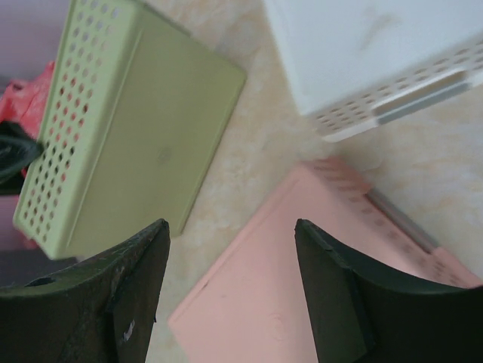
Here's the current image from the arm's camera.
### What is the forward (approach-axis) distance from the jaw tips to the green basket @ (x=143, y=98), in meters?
0.190m

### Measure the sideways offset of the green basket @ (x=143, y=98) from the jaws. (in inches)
Left: 3.9in

